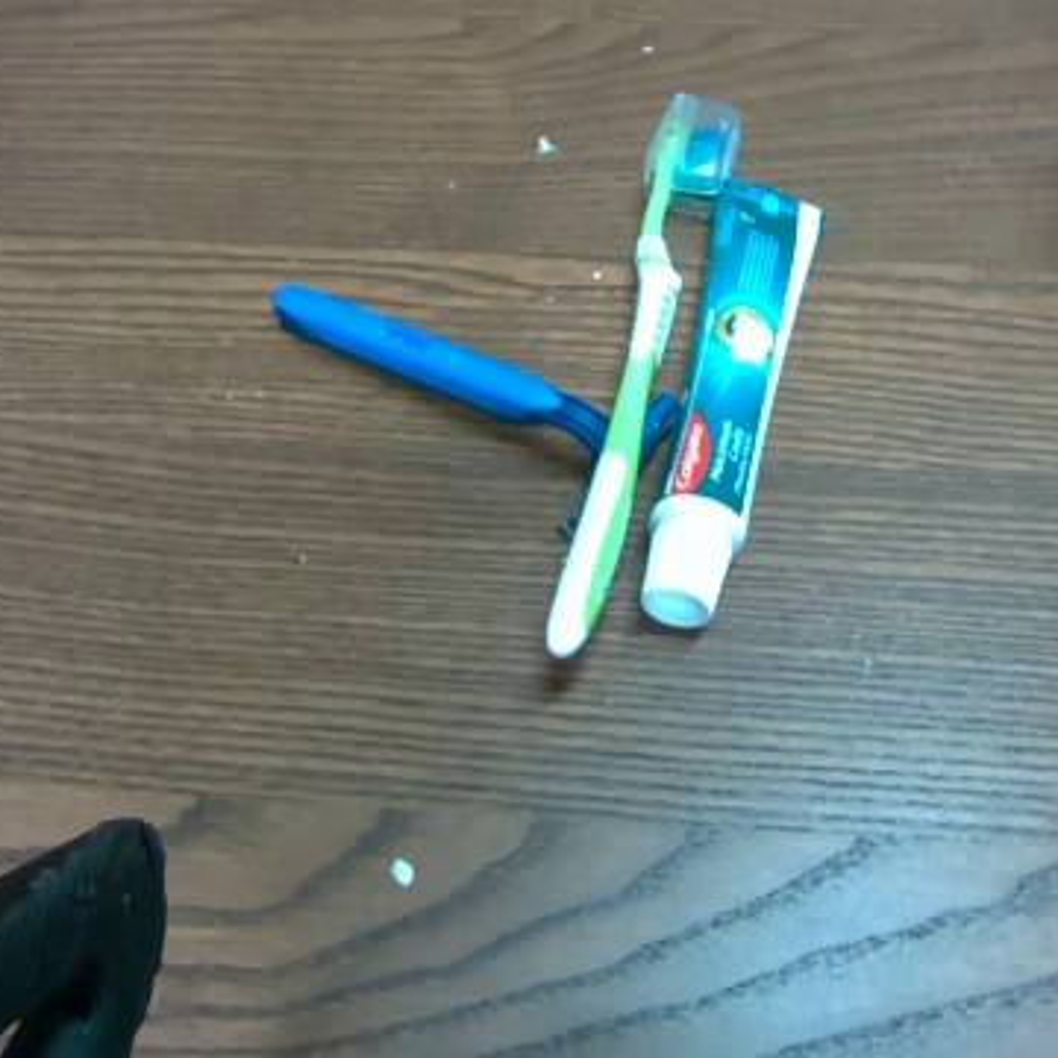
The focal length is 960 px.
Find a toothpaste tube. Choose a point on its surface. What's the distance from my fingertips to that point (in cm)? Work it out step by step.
Where the fingertips would meet: pixel (632, 869), depth ≈ 9.5 cm
Toothpaste tube: pixel (765, 239), depth ≈ 25.8 cm
Ahead = object depth − fingertip depth = 25.8 − 9.5 = 16.3 cm
Right of the fingertips ≈ 3.4 cm
Down from the fingertips ≈ -11.3 cm
Straight-line distance = √(ahead² + right² + down²) = √(16.3² + 3.4² + (-11.3)²) = 20.1 cm
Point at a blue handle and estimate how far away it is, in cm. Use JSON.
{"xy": [321, 318], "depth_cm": 24.7}
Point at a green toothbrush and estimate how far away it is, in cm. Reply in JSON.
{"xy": [700, 130], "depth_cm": 28.4}
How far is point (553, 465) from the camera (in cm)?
23.7
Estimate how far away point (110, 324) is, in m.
0.26
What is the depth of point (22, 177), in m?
0.29
